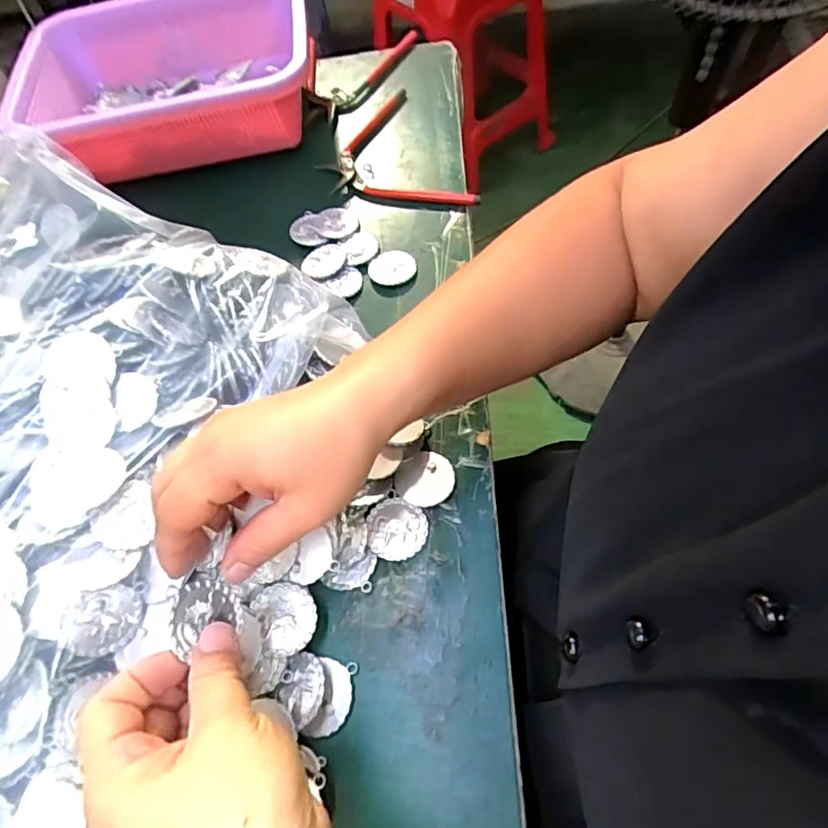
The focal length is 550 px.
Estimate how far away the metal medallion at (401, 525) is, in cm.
32.8
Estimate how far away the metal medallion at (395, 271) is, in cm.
43.5
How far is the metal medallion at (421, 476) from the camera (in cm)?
34.3
